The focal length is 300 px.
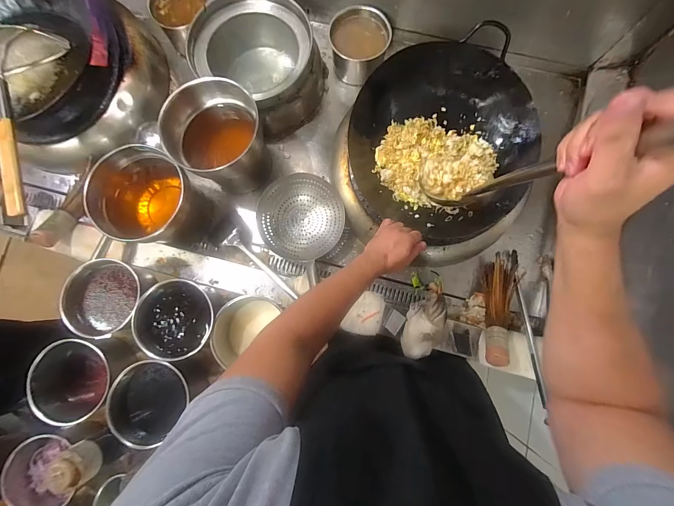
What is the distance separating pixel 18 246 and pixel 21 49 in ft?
4.13

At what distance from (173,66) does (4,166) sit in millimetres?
548

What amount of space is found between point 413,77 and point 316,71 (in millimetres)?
319

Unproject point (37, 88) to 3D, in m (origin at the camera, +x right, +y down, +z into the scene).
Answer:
(-0.808, -0.443, 0.809)

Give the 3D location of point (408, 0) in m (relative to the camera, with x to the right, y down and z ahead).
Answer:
(0.210, -0.738, 0.877)

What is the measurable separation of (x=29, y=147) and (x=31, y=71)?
199 mm

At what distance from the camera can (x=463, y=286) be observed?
859mm

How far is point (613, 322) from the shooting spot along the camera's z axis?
0.30 metres

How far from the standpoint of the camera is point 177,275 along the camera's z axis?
82.5cm

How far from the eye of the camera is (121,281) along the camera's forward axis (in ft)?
2.35

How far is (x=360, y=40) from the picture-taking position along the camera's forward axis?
0.89 metres

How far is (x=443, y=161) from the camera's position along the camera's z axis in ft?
2.25

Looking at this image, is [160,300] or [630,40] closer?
[160,300]

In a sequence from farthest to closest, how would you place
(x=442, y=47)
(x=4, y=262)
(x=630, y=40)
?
(x=4, y=262)
(x=630, y=40)
(x=442, y=47)

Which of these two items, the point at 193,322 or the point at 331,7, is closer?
the point at 193,322

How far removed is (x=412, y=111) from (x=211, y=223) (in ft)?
2.07

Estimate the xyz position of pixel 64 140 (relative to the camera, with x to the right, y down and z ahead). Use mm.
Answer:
(-840, -345, 923)

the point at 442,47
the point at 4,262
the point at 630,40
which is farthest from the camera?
the point at 4,262

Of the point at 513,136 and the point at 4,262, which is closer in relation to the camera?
the point at 513,136

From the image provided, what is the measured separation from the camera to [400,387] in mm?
415

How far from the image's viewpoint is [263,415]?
301 millimetres

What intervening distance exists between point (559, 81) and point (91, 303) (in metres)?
1.45

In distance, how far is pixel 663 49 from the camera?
727 millimetres
